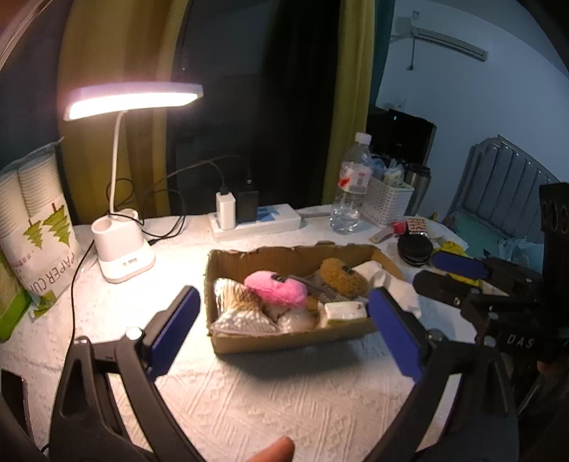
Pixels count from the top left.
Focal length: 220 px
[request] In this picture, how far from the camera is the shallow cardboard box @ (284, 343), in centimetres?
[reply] 21.2 centimetres.
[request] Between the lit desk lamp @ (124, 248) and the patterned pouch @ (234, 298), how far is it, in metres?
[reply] 0.229 metres.
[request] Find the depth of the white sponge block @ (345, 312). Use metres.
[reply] 0.221 metres.
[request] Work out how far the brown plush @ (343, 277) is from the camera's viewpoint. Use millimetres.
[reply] 260 millimetres.
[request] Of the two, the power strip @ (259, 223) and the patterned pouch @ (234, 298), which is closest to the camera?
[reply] The patterned pouch.
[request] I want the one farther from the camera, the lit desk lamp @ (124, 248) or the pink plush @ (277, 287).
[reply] The lit desk lamp.
